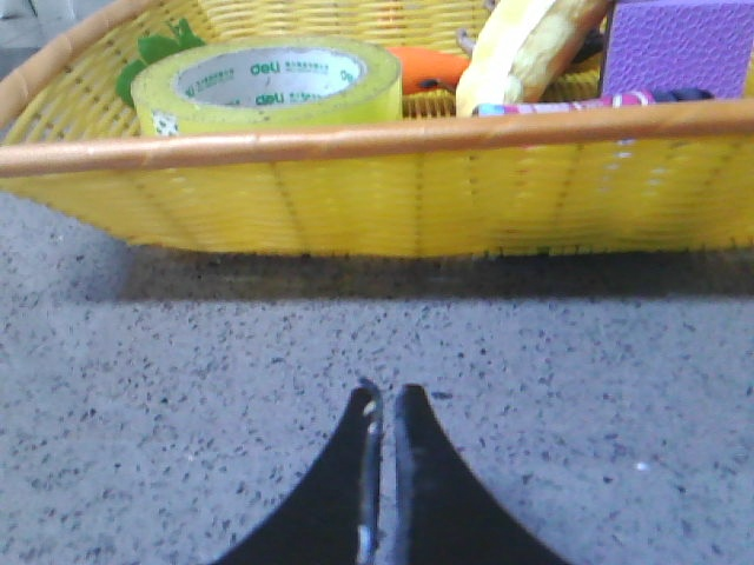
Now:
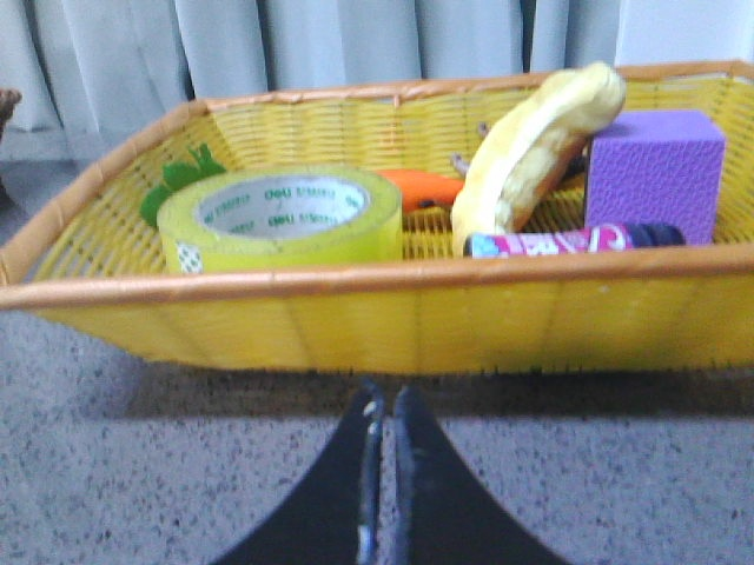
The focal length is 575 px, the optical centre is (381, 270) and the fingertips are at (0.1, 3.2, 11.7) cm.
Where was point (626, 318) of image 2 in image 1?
[646, 189]
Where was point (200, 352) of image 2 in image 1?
[185, 233]
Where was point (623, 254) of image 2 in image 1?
[653, 108]
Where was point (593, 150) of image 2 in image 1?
[614, 17]
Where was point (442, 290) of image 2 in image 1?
[447, 155]
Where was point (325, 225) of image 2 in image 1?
[317, 98]
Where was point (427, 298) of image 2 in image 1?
[429, 166]
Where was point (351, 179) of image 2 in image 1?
[346, 50]
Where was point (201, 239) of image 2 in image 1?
[179, 108]
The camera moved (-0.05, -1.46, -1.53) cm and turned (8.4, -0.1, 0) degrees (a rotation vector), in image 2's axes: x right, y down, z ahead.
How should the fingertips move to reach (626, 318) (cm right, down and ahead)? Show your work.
Match in image 1: (646, 189)
Lens distortion: small
Without the rotation = (646, 189) rotated by (-8.4, 0.1, 0) degrees = (645, 274)
Disparity in y = 274 - 318 = -44 px
Pixels from centre = 274 - 270 = 4 px
Depth = (focal length × move down - pixels from centre × move ahead) / disparity = (575 × (-1.46) - 4 × (-1.53)) / (-44) = (-839.5 - (-6.12)) / (-44) = -833.38 / (-44) = 18.9 cm
Right of the camera = (x - centre x) × depth / focal length = (626 - 381) × 18.9 / 575 = 8.1 cm
Down from the camera = (y - centre y) × depth / focal length = (318 - 270) × 18.9 / 575 = 1.6 cm
From the fingertips = (right, down, depth) - fingertips = (8.1, 1.6, 18.9) - (0.1, 3.2, 11.7) = (8.0, -1.6, 7.2) cm
Is that point where the fingertips would close? no
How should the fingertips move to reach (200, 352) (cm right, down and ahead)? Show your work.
Match in image 1: (185, 233)
Lens distortion: small
Without the rotation = (185, 233) rotated by (-8.4, 0.1, 0) degrees = (186, 317)
Disparity in y = 317 - 352 = -35 px
Pixels from centre = 317 - 270 = 47 px
Depth = (focal length × move down - pixels from centre × move ahead) / disparity = (575 × (-1.46) - 47 × (-1.53)) / (-35) = (-839.5 - (-71.91)) / (-35) = -767.59 / (-35) = 21.9 cm
Right of the camera = (x - centre x) × depth / focal length = (200 - 381) × 21.9 / 575 = -6.9 cm
Down from the camera = (y - centre y) × depth / focal length = (352 - 270) × 21.9 / 575 = 3.1 cm
From the fingertips = (right, down, depth) - fingertips = (-6.9, 3.1, 21.9) - (0.1, 3.2, 11.7) = (-7.0, -0.1, 10.2) cm
Is that point where the fingertips would close? no
